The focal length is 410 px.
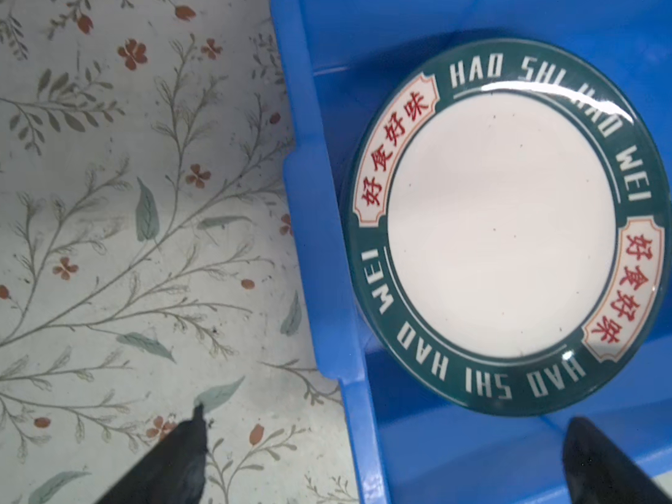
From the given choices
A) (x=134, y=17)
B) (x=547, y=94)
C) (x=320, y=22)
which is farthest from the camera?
(x=134, y=17)

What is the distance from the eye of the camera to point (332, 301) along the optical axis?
0.17 m

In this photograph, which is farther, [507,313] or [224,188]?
[224,188]

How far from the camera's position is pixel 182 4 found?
25.7 centimetres

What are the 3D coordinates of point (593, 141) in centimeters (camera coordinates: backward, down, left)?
(-23.7, -6.4, -16.2)

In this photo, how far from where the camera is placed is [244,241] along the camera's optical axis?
0.27 metres

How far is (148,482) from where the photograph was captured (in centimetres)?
8.3

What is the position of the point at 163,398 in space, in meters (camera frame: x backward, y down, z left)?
(-0.265, 0.078, 0.099)

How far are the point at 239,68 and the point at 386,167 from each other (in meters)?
0.12

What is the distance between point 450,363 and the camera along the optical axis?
0.23 m

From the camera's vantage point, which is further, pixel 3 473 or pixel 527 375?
pixel 3 473

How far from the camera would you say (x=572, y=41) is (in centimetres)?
27.1

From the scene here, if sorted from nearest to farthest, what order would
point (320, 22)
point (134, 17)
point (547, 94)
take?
point (320, 22)
point (547, 94)
point (134, 17)

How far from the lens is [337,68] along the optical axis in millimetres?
255

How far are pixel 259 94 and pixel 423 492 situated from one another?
0.741ft

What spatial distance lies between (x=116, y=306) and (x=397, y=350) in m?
0.17

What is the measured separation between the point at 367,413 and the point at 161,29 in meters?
0.24

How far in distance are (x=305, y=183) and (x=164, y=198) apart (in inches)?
5.04

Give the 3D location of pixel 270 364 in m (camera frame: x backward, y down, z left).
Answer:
(-0.268, 0.063, 0.038)

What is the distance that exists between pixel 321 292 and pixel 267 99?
14.6cm

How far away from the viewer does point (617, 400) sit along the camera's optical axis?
0.742 ft

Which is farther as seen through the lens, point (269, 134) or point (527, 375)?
point (269, 134)

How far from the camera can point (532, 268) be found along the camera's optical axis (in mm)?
242
